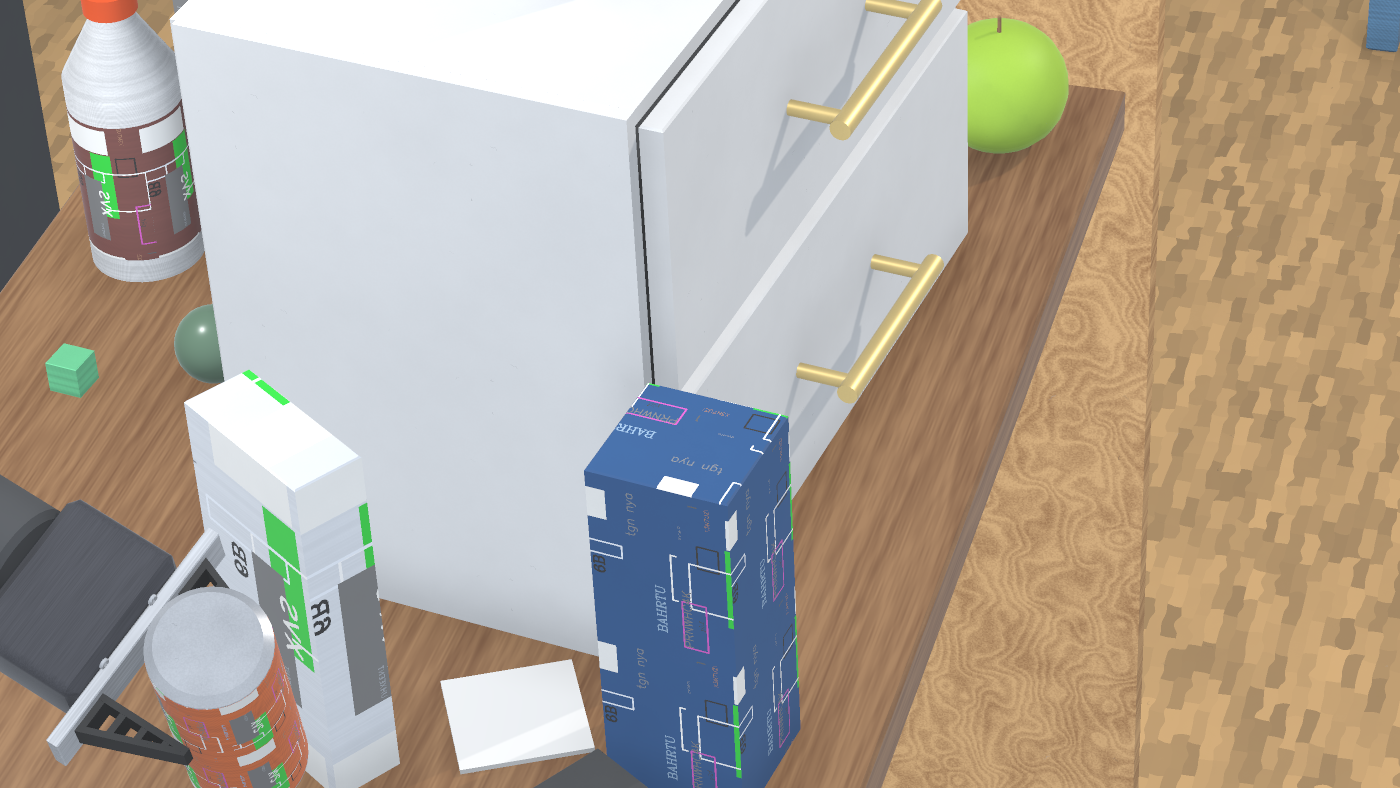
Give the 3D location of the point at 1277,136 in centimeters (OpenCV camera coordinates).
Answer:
(56.7, -25.3, 378.6)

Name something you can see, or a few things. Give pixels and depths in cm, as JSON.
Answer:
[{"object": "cube", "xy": [72, 370], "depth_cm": 206.8}, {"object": "bottle", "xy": [131, 146], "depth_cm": 210.5}]

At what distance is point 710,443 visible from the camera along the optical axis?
1715 millimetres

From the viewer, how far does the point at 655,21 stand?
1.748m

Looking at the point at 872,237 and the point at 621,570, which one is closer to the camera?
the point at 621,570

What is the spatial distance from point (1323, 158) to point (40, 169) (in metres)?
1.595

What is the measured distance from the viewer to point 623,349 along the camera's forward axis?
1766 millimetres

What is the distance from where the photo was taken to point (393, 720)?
1821 mm

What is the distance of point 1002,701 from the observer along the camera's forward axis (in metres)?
2.660

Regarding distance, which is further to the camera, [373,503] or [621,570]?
[373,503]

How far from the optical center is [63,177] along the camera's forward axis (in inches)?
150.53

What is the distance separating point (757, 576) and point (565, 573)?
0.160 metres

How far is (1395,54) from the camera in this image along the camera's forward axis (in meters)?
3.892

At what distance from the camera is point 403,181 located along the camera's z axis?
69.35 inches

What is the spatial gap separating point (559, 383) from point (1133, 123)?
656 mm

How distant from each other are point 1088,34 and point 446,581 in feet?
2.037

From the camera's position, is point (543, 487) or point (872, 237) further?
point (872, 237)

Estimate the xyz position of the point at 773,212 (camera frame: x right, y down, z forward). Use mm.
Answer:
(35, -87, 1849)
